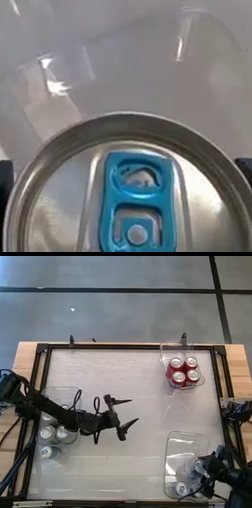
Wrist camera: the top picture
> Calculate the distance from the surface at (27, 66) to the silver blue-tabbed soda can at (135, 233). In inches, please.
7.1 in.
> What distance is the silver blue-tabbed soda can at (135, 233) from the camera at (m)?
0.086 m.
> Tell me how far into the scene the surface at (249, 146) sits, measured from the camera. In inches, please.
9.6 in.
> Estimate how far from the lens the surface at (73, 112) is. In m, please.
0.242 m.
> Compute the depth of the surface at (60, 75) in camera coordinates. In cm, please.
24.8 cm.
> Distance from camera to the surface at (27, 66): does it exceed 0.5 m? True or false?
False.
